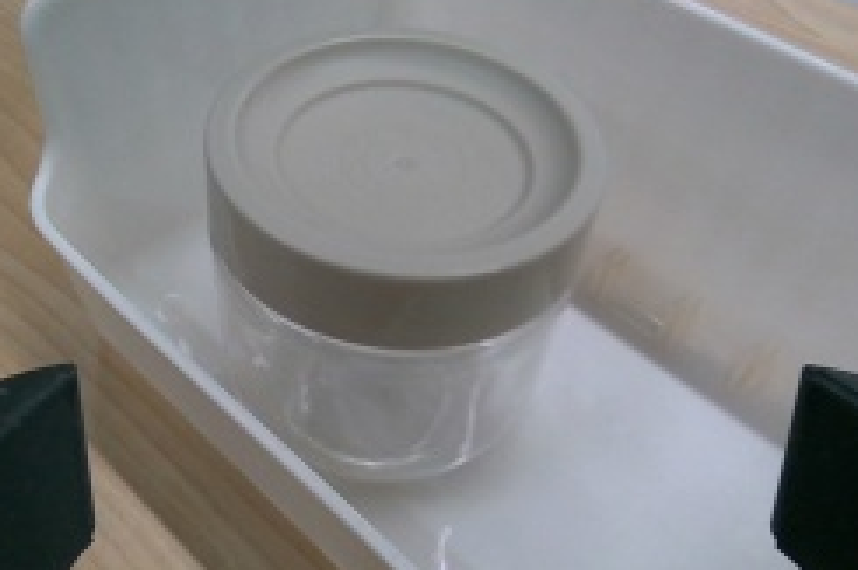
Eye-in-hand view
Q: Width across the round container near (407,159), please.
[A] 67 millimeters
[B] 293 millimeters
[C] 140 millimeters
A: [A] 67 millimeters
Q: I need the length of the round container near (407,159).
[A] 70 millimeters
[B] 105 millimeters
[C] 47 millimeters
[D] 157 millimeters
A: [B] 105 millimeters
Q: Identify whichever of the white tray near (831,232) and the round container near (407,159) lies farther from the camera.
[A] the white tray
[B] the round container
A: [A] the white tray
